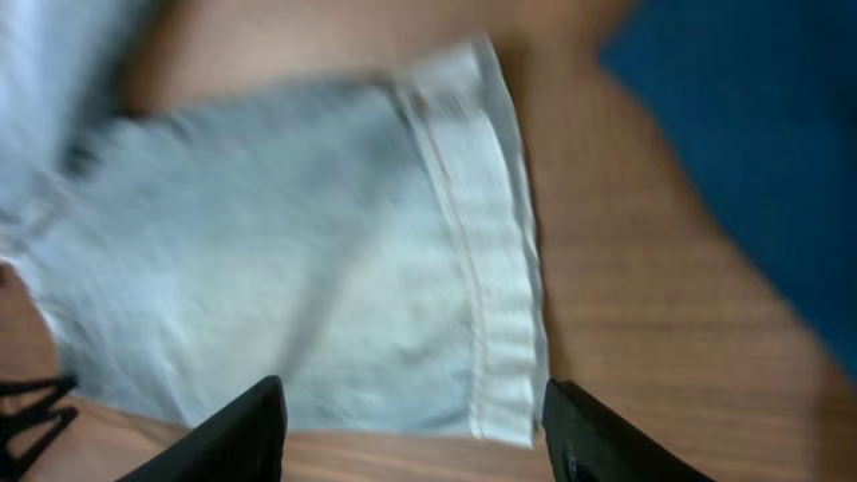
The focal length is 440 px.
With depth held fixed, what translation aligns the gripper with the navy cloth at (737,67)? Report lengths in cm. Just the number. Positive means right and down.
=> 9.9, -6.4
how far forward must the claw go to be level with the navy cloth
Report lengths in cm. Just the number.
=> 7.6
